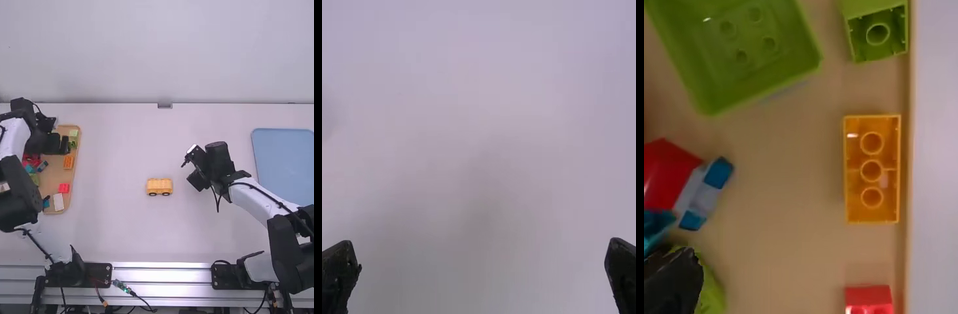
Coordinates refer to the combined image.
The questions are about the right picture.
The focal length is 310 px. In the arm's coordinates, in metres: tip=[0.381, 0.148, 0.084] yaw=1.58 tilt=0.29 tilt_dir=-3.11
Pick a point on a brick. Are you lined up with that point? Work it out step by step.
Brick: pixel (872, 169)
Going straight down, the gripper lands at: (850, 188)
Offset right in the image ≈ 0.013 m
Offset up in the image ≈ 0.011 m
Image right, in the arm's axes = (cos(yaw), sin(yaw)) = (cos(1.58), sin(1.58)) = (-0.009, 1.000)
Image up, in the arm's axes = (-sin(yaw), cos(yaw)) = (-1.000, -0.009)
Move = offset right × image right + offset up × image up = 0.013 × (-0.009, 1.000) + 0.011 × (-1.000, -0.009) = (-0.011, 0.013) m
Goal = tip + move = (0.381, 0.148) + (-0.011, 0.013) = (0.370, 0.161) m
Length of the move = √((-0.011)² + 0.013²) = 0.017 m
Lined up (within 0.02 m)? 0.017 < 0.02, so yes
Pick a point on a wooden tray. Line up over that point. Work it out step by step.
Wooden tray: pixel (785, 214)
Going straight down, the gripper lands at: (850, 188)
Offset right in the image ≈ -0.043 m
Offset up in the image ≈ -0.024 m
Image right, in the arm's axes = (cos(yaw), sin(yaw)) = (cos(1.58), sin(1.58)) = (-0.009, 1.000)
Image up, in the arm's axes = (-sin(yaw), cos(yaw)) = (-1.000, -0.009)
Move = offset right × image right + offset up × image up = -0.043 × (-0.009, 1.000) + (-0.024) × (-1.000, -0.009) = (0.024, -0.043) m
Goal = tip + move = (0.381, 0.148) + (0.024, -0.043) = (0.405, 0.105) m
Length of the move = √(0.024² + (-0.043)²) = 0.049 m
Lined up to begin with (within 0.02 m)? 0.049 ≥ 0.02, so no
